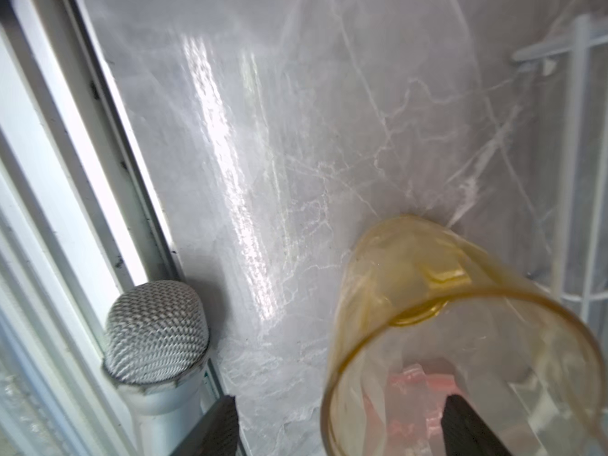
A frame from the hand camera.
> Depth to the silver microphone, please. A rough figure will do.
The silver microphone lies at roughly 141 millimeters from the camera.
> I'm aiming for the silver microphone: left or right from here?
The silver microphone lies to the gripper's left.
